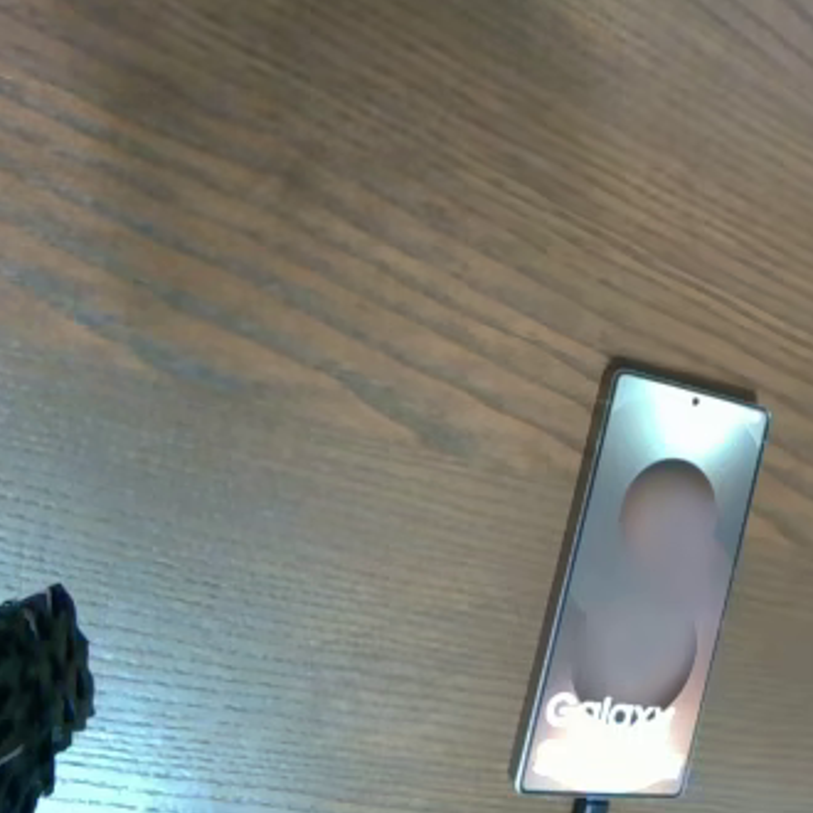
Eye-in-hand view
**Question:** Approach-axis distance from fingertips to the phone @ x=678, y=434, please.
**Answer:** Roughly 0.198m ahead of the tips.

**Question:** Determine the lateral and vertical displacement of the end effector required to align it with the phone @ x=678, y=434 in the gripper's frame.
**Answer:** Move the gripper 0.080m to the right and 0.085m down.

